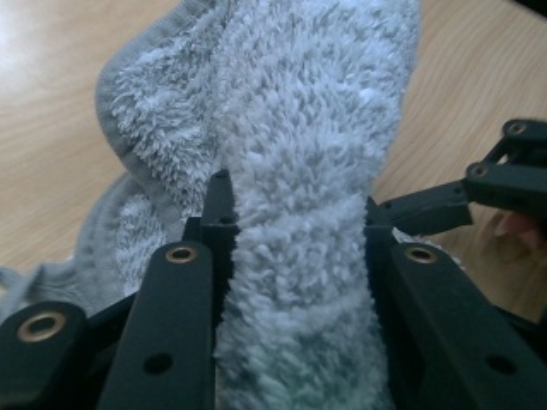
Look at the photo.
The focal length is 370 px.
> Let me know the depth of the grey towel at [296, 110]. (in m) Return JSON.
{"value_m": 0.083}
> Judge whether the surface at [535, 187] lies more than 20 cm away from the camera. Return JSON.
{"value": false}
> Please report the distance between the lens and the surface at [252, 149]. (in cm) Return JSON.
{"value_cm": 8.4}
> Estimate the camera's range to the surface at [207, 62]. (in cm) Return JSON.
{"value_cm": 11.9}
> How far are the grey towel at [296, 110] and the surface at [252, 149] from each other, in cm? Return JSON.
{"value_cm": 1.3}
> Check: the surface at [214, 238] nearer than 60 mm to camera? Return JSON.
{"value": false}
